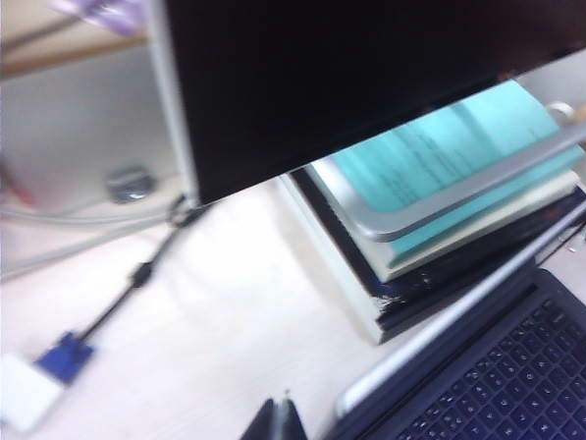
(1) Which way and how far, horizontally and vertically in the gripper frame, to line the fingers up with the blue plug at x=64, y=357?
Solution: left by 20.3cm, down by 18.3cm
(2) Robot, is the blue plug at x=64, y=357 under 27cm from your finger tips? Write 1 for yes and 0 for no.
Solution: 0
